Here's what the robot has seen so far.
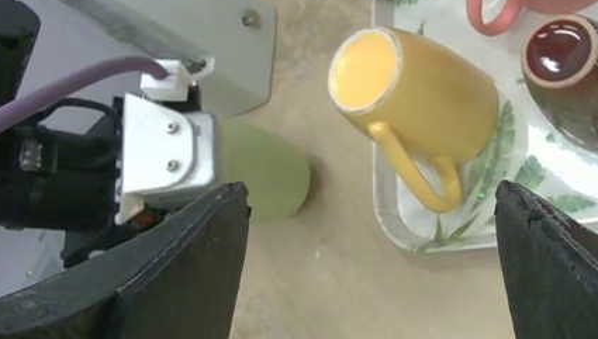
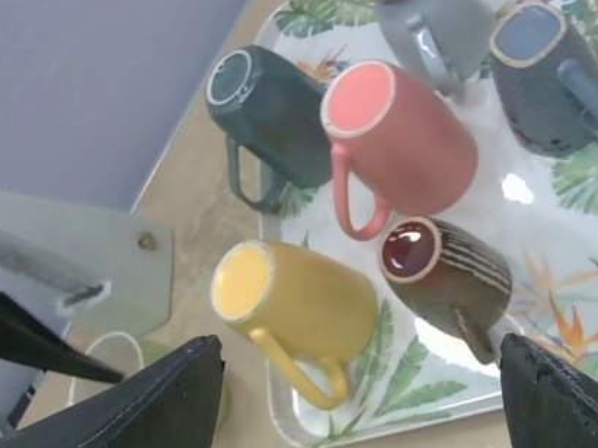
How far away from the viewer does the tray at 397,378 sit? About 43.3 centimeters
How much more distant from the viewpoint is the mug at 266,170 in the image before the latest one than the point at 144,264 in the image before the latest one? About 34.6 centimeters
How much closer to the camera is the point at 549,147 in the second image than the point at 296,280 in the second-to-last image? 9.1 centimeters
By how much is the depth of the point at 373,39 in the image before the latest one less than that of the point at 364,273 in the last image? 11.9 centimeters
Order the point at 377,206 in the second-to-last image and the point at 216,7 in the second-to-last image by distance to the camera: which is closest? The point at 377,206 in the second-to-last image
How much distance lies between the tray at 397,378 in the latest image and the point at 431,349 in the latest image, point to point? About 3.2 centimeters
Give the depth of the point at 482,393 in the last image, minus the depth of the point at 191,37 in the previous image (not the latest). -13.6 centimeters
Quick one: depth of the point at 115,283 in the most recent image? About 58.7 centimeters
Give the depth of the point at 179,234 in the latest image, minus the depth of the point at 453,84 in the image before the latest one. 28.0 centimeters
